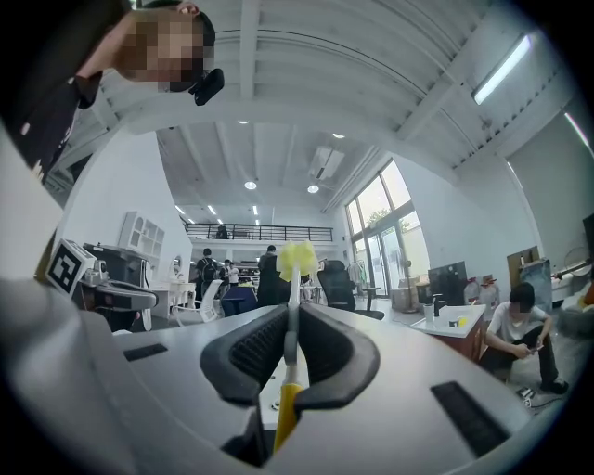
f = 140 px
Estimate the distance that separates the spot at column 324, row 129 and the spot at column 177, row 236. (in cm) 412.4
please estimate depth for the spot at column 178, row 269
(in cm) 320.8
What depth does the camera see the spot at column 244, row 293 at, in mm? 1560
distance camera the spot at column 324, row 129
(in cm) 125.3
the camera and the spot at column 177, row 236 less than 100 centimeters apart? No
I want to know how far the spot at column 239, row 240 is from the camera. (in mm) 6192
